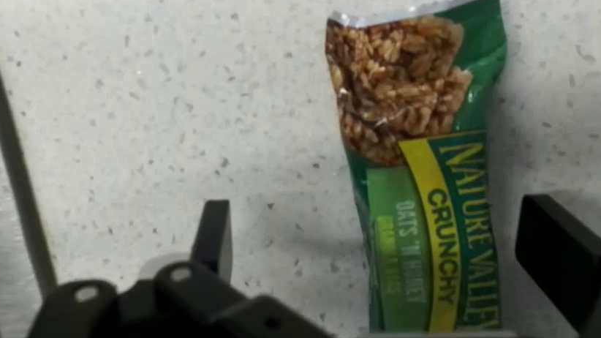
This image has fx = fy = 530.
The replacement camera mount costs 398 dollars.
What distance is there between the surface at [460, 11] and the surface at [325, 80] (inches)?

1.8

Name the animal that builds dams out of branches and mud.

The beaver builds dams out of branches and mud.

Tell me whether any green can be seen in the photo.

Yes, there is green in the photo.

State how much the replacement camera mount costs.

The replacement camera mount costs 398 dollars.

Between the surface at [77, 28] and the Nature Valley Crunchy bar located at [426, 171], what's the distance (inches)?

4.8

Next, the distance between the surface at [230, 59] and the surface at [420, 76]. In inches, please.

2.4

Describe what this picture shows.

A wrapped Nature Valley Crunchy Oats 'n Honey granola bar lies on a pale speckled surface between black gripper parts.

How far apart, point to point, are the surface at [578, 23] and the surface at [325, 55] (inches)?

2.9

